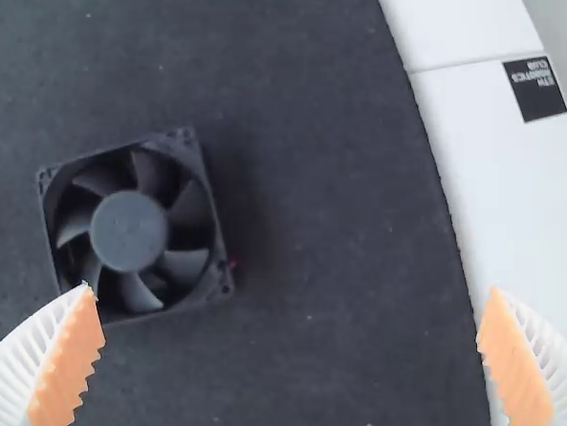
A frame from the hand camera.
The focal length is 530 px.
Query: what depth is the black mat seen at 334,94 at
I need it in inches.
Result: That's 12.0 inches.
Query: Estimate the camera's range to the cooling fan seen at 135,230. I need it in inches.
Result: 10.2 inches from the camera.
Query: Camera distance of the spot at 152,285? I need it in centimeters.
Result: It's roughly 25.9 centimeters from the lens.
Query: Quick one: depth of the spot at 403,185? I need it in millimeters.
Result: Around 303 millimeters.
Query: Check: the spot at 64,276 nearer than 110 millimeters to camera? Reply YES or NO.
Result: NO
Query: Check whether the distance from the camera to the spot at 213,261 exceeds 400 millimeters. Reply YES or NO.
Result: NO
